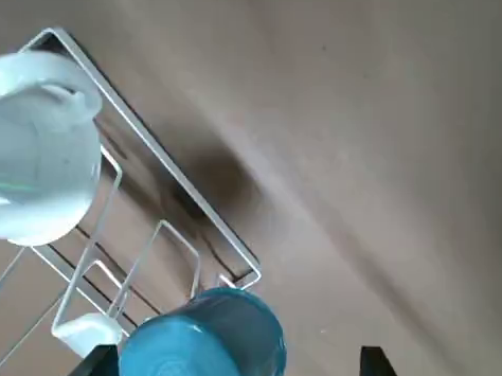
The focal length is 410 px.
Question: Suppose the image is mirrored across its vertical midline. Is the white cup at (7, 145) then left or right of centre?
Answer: right

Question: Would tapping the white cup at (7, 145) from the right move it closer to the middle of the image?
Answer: no

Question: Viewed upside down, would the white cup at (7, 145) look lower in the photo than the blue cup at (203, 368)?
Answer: yes

